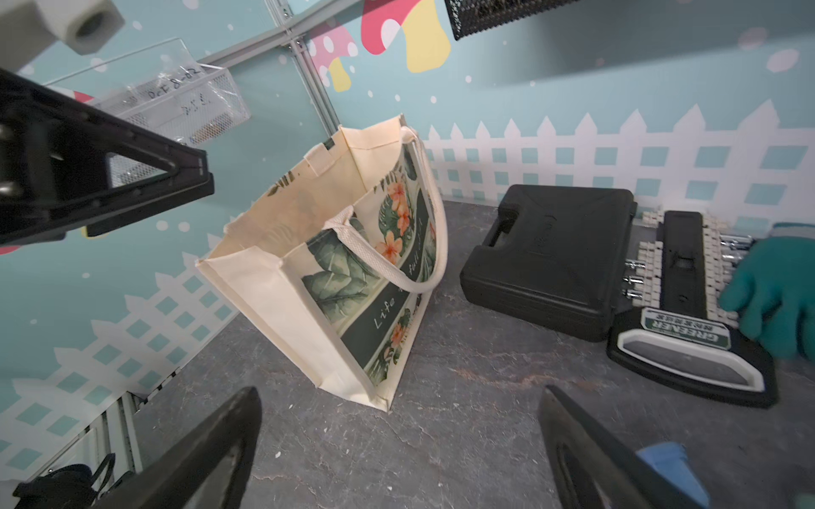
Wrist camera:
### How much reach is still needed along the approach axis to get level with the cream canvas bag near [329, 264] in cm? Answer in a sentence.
The cream canvas bag is 18 centimetres ahead.

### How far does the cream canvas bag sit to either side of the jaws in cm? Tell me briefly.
About 7 centimetres left, I think.

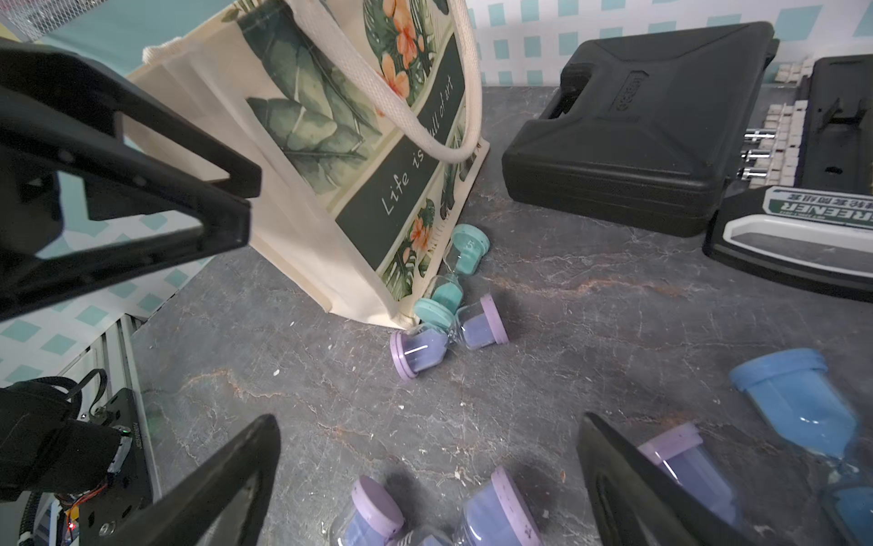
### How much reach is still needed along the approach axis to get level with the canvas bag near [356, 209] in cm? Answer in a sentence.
The canvas bag is 17 centimetres ahead.

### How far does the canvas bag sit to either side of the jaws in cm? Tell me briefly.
About 6 centimetres left, I think.

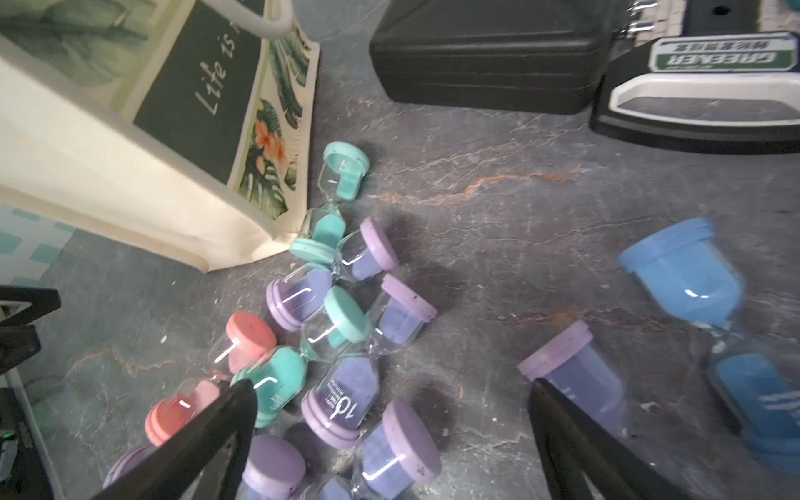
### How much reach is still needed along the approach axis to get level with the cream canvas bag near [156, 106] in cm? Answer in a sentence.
The cream canvas bag is 12 centimetres ahead.

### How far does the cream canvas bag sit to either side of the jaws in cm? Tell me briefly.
About 14 centimetres left, I think.

